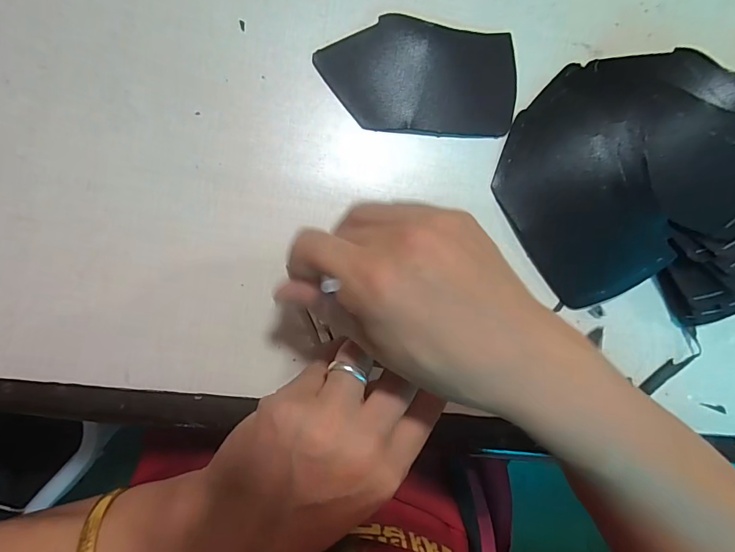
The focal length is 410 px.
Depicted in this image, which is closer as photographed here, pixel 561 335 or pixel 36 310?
pixel 561 335

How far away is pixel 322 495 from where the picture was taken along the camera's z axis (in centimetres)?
18.1

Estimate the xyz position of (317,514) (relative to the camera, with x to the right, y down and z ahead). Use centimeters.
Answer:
(-2.2, 10.6, 18.5)

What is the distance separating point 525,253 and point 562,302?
4.1cm

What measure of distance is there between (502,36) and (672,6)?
0.133m

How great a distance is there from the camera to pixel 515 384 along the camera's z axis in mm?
169

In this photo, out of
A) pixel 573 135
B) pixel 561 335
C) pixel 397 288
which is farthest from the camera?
pixel 573 135

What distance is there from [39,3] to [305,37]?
0.510 ft

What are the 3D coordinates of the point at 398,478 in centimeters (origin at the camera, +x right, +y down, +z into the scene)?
(1.5, 9.7, 19.9)

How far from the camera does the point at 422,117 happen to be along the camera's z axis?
0.891ft

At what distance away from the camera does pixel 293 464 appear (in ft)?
0.587

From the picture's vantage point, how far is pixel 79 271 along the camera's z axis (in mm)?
243

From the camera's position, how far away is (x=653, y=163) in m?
0.256

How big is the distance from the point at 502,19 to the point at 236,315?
0.876 feet

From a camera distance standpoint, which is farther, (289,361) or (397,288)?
(289,361)

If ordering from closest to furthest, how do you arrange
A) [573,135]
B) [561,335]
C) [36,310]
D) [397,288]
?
[397,288] < [561,335] < [36,310] < [573,135]

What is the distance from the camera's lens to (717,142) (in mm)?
249

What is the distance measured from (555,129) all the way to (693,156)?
8.0cm

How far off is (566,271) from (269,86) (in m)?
0.227

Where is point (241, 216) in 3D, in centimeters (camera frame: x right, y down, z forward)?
(-7.9, -3.7, 25.7)

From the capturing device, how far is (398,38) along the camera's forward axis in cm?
26.9

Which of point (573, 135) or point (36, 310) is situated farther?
point (573, 135)

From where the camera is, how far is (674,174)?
254 millimetres
